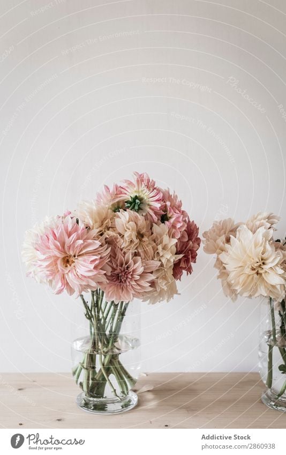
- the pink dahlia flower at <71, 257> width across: 0.4ft
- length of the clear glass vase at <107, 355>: 0.8ft
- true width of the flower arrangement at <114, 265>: 1.3ft
